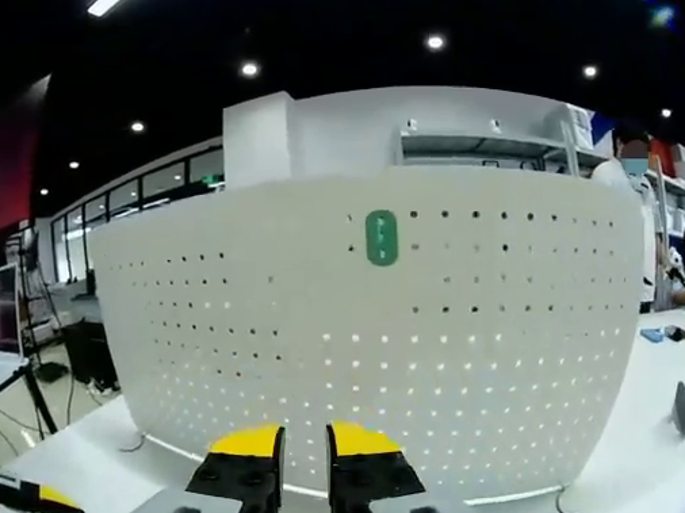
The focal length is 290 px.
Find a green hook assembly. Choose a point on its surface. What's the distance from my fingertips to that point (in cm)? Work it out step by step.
Where the fingertips would meet: at (328, 408), depth ≈ 12.8 cm
Green hook assembly: at (381, 237), depth ≈ 22.1 cm
Forward = object depth − fingertip depth = 22.1 − 12.8 = 9.3 cm
Right of the fingertips ≈ 5.0 cm
Down from the fingertips ≈ -9.8 cm
Straight-line distance = √(forward² + right² + down²) = √(9.3² + 5.0² + (-9.8)²) = 14.4 cm
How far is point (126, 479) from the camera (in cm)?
30.3
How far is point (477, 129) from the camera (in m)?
2.018
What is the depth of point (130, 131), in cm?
294.1
